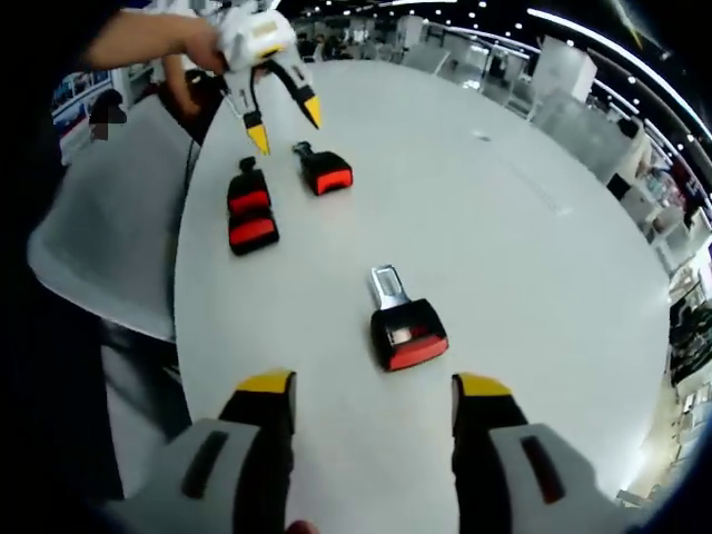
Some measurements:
For this image, determine the depth of point (526, 178).
[A] 25 in [B] 44 in [C] 14 in
[C] 14 in
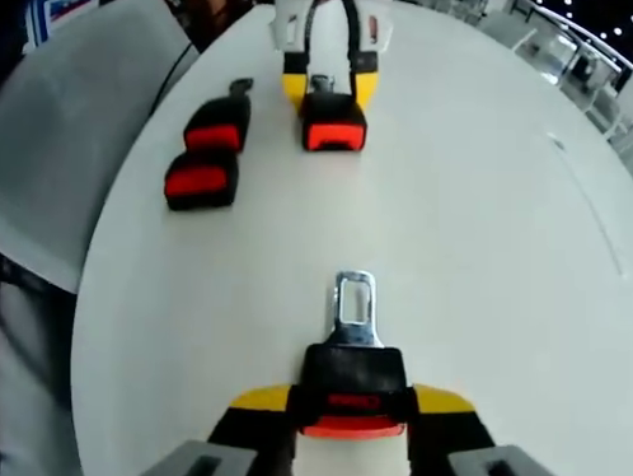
For this image, determine the depth of point (435, 153).
[A] 1 in [B] 9 in [C] 4 in [D] 2 in
[B] 9 in
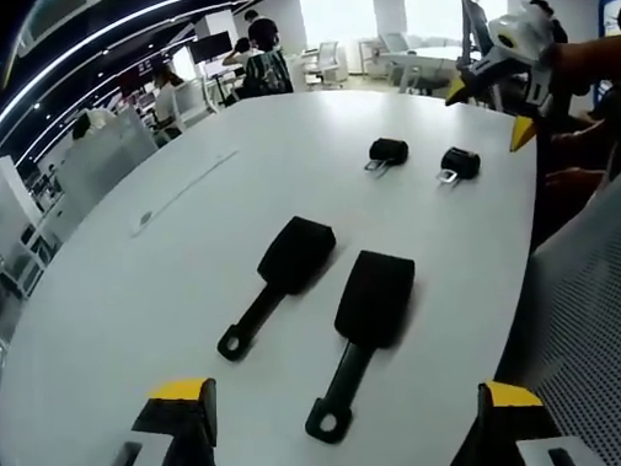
For this image, determine the depth of point (454, 172).
[A] 7 in [B] 12 in [C] 3 in [D] 4 in
[B] 12 in
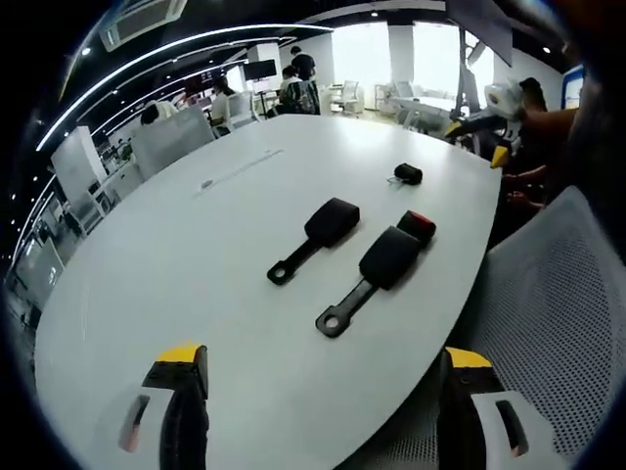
For this image, determine the depth of point (335, 296).
[A] 5 in [B] 9 in
[B] 9 in
